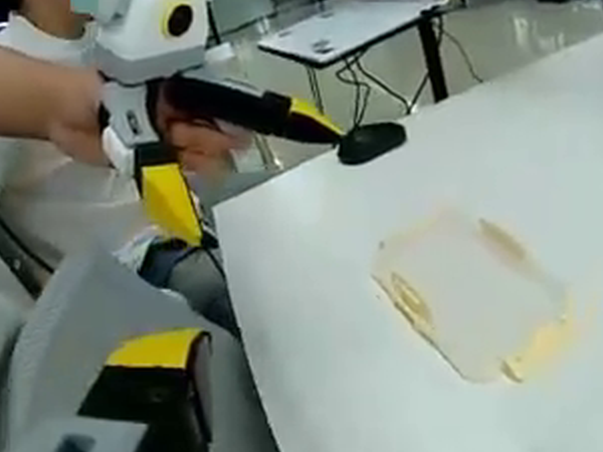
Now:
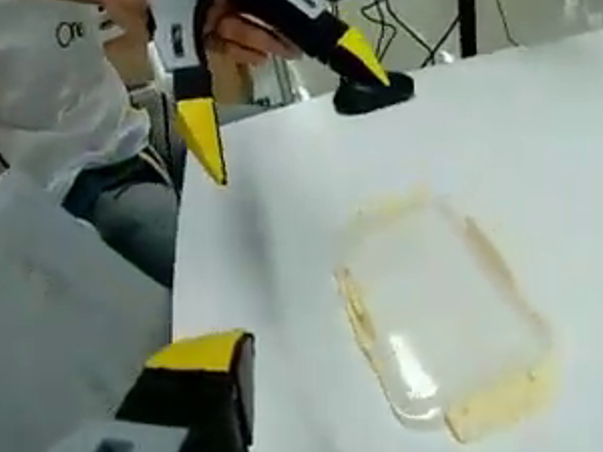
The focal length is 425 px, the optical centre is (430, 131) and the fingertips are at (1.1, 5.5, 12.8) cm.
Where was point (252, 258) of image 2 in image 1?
[304, 284]
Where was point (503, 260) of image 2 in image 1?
[516, 243]
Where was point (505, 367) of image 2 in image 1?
[539, 322]
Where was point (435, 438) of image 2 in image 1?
[495, 384]
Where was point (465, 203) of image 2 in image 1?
[476, 210]
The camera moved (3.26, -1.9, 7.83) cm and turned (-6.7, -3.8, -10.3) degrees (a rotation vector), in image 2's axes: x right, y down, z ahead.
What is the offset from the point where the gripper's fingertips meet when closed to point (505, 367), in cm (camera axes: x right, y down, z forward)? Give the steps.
Match in image 1: (539, 322)
Lens distortion: too large to triangulate
Depth by eye ≈ 22.3 cm
Right of the camera ≈ 4.5 cm
Down from the camera ≈ 14.1 cm
From the fingertips = (right, down, depth) - fingertips = (4.5, 14.1, 22.3) - (1.1, 5.5, 12.8) = (3.4, 8.6, 9.5) cm
Between the fingers? no
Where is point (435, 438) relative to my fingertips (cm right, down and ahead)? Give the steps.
Match in image 1: (495, 384)
Lens distortion: too large to triangulate
Depth by eye ≈ 18.8 cm
Right of the camera ≈ 0.3 cm
Down from the camera ≈ 16.8 cm
From the fingertips = (right, down, depth) - fingertips = (0.3, 16.8, 18.8) - (1.1, 5.5, 12.8) = (-0.8, 11.3, 6.0) cm
Between the fingers? no
